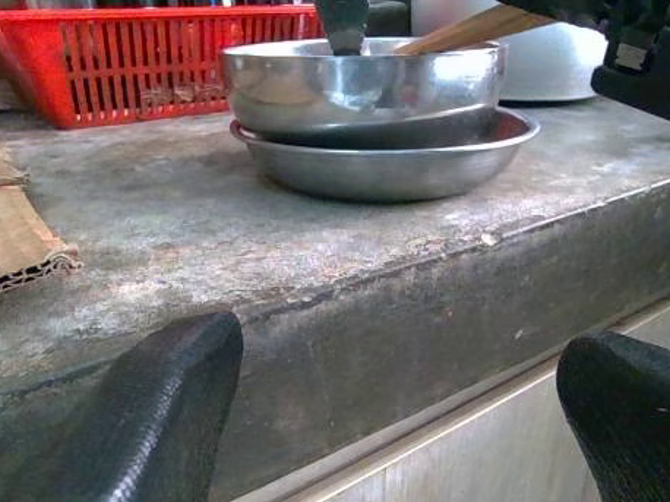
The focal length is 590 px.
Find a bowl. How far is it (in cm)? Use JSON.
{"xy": [294, 92], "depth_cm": 25.7}
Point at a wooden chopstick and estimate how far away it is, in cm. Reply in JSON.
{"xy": [502, 19], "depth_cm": 25.3}
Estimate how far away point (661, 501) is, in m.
0.072
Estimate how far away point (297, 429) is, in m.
0.218
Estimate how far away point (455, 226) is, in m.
0.254
